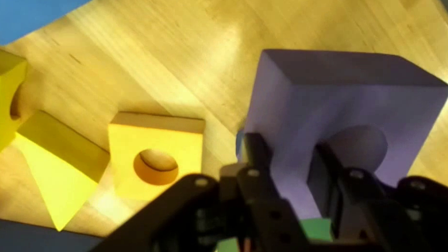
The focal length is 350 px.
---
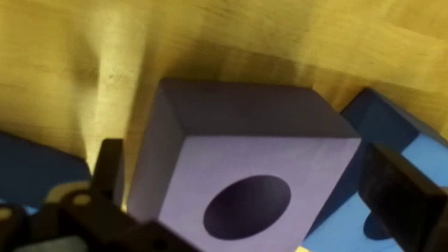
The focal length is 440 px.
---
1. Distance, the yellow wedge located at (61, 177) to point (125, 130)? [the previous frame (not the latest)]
6.7 cm.
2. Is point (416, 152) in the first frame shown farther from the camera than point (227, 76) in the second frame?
No.
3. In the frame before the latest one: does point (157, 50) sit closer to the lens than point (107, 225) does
Yes.
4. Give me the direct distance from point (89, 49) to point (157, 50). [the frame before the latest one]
5.3 cm.
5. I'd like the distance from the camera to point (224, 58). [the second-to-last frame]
27.2 cm.
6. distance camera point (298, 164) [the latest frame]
17.4 cm.
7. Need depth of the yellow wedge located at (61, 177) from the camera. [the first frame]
28.9 cm.
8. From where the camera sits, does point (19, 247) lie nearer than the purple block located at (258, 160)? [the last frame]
Yes.
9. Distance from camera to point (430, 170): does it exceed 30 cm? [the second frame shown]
No.
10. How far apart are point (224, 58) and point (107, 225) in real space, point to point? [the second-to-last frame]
22.2 cm.
